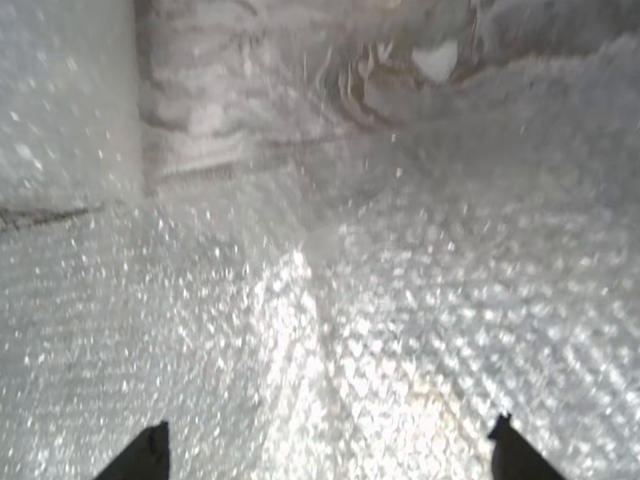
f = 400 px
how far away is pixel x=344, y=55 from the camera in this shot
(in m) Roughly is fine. 0.20 m
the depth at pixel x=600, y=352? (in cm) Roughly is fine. 17 cm
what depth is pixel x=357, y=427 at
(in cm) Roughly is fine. 20 cm
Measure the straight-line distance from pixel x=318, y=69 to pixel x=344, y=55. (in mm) 15 mm
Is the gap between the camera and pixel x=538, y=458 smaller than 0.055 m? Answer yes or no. no
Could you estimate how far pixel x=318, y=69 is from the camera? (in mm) 206 mm
